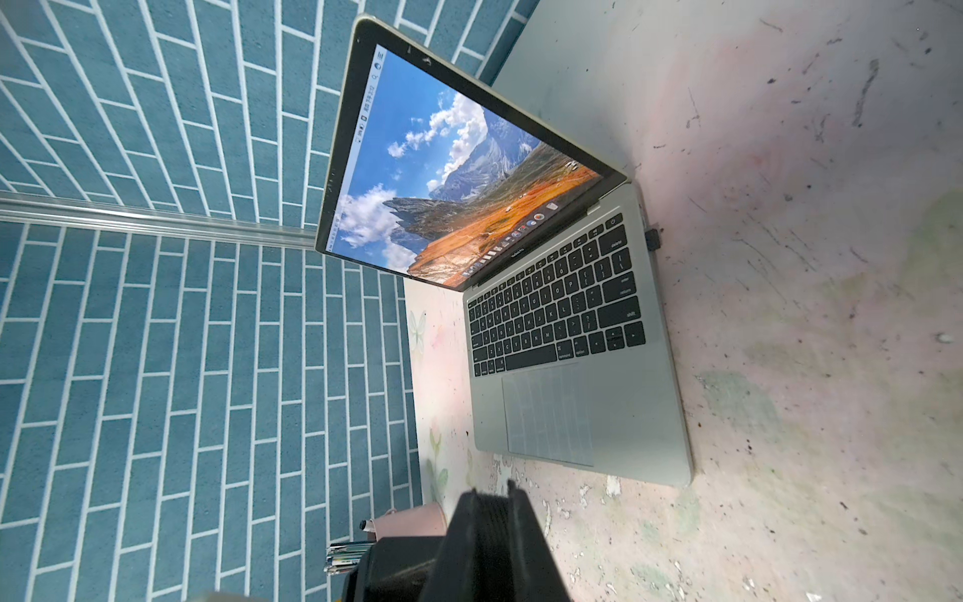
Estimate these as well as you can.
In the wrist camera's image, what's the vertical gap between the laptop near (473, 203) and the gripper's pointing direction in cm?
up 3.2
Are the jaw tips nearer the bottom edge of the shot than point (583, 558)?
no
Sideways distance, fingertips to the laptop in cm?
left 1.4
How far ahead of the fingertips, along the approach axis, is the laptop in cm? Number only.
25.3
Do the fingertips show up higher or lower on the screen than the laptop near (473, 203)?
lower
